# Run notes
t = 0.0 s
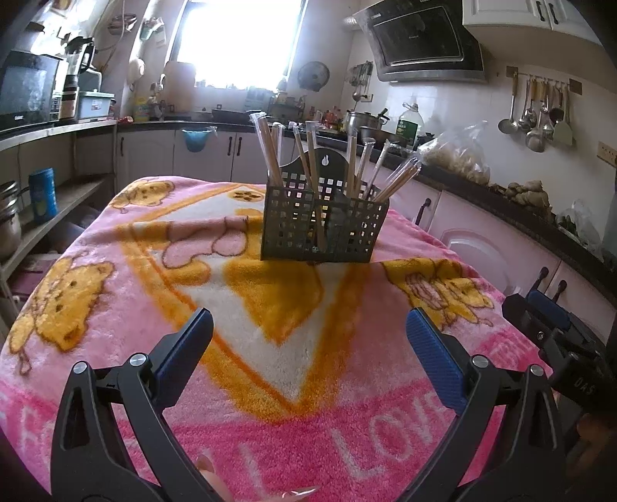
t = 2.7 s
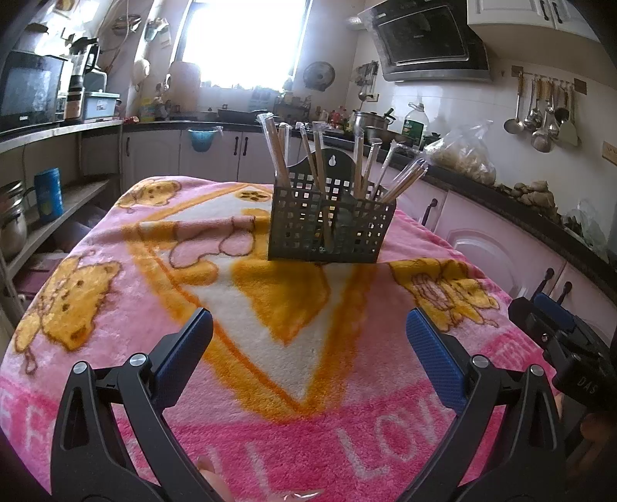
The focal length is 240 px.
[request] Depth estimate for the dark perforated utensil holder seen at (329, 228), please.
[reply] approximately 0.332 m
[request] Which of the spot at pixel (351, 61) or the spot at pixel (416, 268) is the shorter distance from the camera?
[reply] the spot at pixel (416, 268)
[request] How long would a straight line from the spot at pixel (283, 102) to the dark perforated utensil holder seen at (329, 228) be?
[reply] approximately 1.898 m
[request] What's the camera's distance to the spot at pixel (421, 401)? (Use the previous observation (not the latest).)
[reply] approximately 0.165 m
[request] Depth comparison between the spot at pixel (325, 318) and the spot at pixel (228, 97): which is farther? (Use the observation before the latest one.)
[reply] the spot at pixel (228, 97)
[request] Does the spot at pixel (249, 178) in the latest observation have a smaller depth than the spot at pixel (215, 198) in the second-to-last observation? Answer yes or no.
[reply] no
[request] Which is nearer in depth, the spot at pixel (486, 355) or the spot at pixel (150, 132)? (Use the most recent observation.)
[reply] the spot at pixel (486, 355)
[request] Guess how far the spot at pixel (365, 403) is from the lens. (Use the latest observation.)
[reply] approximately 0.164 m
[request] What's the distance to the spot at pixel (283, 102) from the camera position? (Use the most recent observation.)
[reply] approximately 1.775 m
